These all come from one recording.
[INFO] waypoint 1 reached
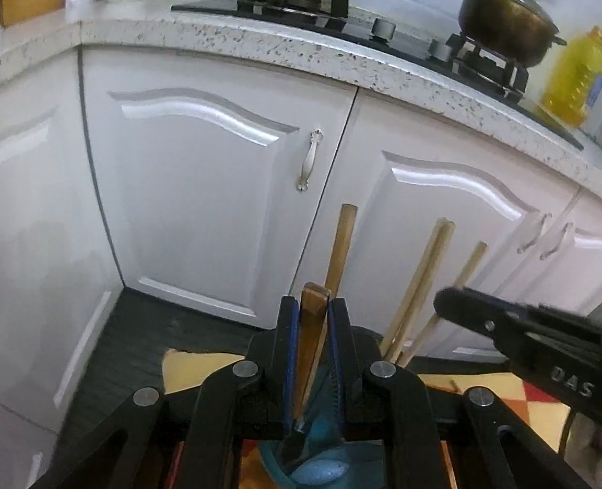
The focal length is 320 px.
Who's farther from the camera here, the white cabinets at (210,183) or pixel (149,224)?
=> pixel (149,224)
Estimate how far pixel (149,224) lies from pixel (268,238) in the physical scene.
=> 25.9 centimetres
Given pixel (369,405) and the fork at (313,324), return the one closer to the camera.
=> pixel (369,405)
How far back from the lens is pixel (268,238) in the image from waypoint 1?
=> 59.9 centimetres
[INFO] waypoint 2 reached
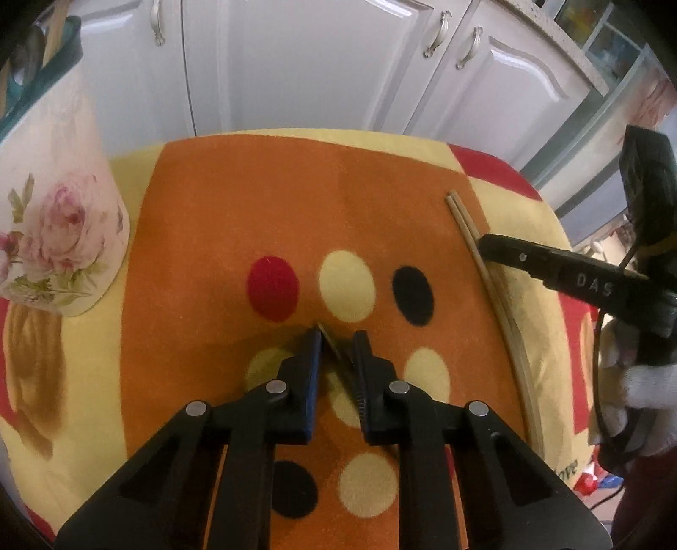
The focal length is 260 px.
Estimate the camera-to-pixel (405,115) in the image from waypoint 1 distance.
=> 39.7 centimetres
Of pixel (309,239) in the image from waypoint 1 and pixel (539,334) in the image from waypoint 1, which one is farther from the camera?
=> pixel (309,239) in the image from waypoint 1
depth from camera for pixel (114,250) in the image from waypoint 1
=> 70.4 centimetres
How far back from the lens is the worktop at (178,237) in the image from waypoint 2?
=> 13.1 centimetres
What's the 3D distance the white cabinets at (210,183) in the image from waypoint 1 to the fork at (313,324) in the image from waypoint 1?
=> 45.5 centimetres
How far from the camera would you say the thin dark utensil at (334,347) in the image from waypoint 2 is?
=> 12.7 centimetres
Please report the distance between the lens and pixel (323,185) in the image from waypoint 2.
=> 16.5 centimetres
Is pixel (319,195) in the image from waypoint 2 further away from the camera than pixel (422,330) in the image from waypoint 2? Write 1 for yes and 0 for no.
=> 1
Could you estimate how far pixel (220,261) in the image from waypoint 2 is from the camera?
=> 13.2 centimetres
